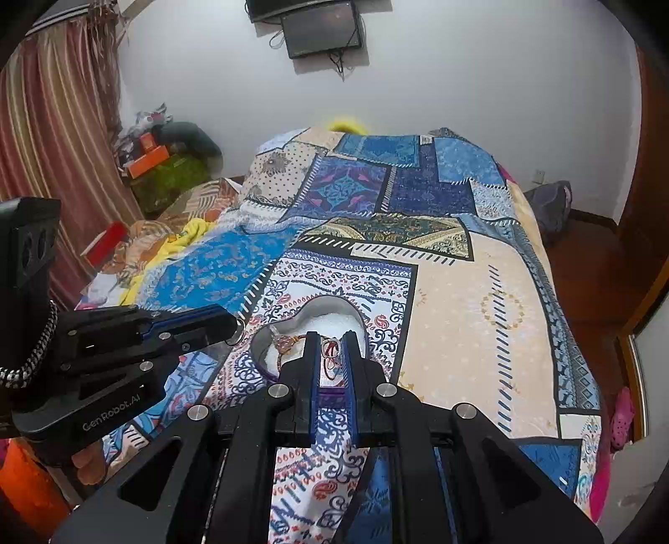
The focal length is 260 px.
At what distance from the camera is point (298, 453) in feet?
0.524

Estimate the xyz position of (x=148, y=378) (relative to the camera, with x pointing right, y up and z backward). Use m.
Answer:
(-0.076, -0.044, -0.086)

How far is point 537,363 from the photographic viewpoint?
17.8cm

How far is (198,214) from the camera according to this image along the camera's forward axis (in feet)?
3.281

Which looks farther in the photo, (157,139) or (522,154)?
(157,139)

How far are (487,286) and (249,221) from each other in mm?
473

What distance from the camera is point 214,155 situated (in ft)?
5.283

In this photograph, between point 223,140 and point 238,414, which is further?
point 223,140

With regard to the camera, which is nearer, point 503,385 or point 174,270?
point 503,385

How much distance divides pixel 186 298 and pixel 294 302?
0.158 m

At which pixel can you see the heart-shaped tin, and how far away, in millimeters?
(359, 322), 219 millimeters

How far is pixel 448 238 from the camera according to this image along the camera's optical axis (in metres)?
0.334

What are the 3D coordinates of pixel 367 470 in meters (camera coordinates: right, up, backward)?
(0.029, -0.136, -0.143)

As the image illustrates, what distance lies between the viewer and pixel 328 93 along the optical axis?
1187 millimetres

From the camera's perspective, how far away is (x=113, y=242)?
945 millimetres

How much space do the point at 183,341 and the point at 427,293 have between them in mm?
241

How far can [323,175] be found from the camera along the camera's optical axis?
62.6cm

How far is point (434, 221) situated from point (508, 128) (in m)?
1.270
